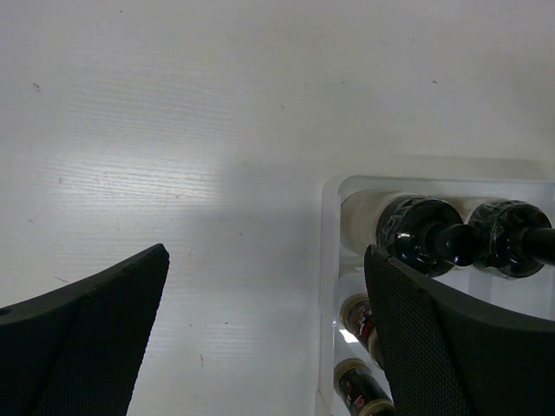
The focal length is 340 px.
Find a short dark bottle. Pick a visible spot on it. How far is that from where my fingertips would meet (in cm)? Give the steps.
Where the fingertips would meet: pixel (263, 249), depth ≈ 14.9 cm
Short dark bottle: pixel (517, 233), depth ≈ 23.0 cm
Ahead = object depth - fingertip depth = 23.0 - 14.9 = 8.1 cm
Right of the fingertips ≈ 17.0 cm
Down from the fingertips ≈ -0.1 cm
Total distance = √(ahead² + right² + down²) = √(8.1² + 17.0² + (-0.1)²) = 18.8 cm
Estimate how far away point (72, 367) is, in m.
0.08
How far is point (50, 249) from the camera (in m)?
0.30
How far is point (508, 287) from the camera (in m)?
0.36
